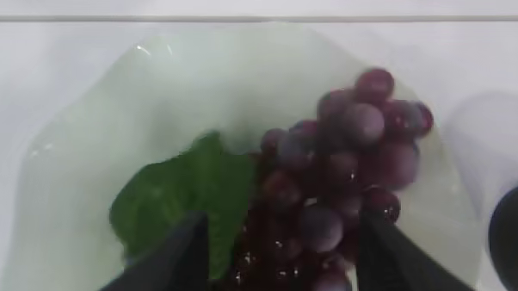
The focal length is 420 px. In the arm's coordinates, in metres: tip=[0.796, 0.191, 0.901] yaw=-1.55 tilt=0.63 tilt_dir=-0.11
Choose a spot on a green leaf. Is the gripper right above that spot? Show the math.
Green leaf: at (209, 180)
Where the gripper would land: (267, 238)
Gap right in the image ~ -0.027 m
Gap up in the image ~ 0.027 m
Image right, in the arm's axes = (cos(yaw), sin(yaw)) = (cos(-1.55), sin(-1.55)) = (0.021, -1.000)
Image up, in the arm's axes = (-sin(yaw), cos(yaw)) = (1.000, 0.021)
Move = gap right * image right + gap up * image up = -0.027 * (0.021, -1.000) + 0.027 * (1.000, 0.021) = (0.026, 0.028) m
New position = tip + move = (0.796, 0.191) + (0.026, 0.028) = (0.822, 0.219) m
Length of the move = sqrt(0.026**2 + 0.028**2) = 0.038 m
Lined up (within 0.02 m)? 0.038 >= 0.02, so no
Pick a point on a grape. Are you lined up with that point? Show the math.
Grape: at (320, 225)
Where the gripper would land: (267, 238)
Gap right in the image ~ 0.020 m
Gap up in the image ~ 0.006 m
Image right, in the arm's axes = (cos(yaw), sin(yaw)) = (cos(-1.55), sin(-1.55)) = (0.021, -1.000)
Image up, in the arm's axes = (-sin(yaw), cos(yaw)) = (1.000, 0.021)
Move = gap right * image right + gap up * image up = 0.020 * (0.021, -1.000) + 0.006 * (1.000, 0.021) = (0.006, -0.020) m
New position = tip + move = (0.796, 0.191) + (0.006, -0.020) = (0.802, 0.171) m
Length of the move = sqrt(0.006**2 + (-0.020)**2) = 0.021 m
Lined up (within 0.02 m)? 0.021 >= 0.02, so no
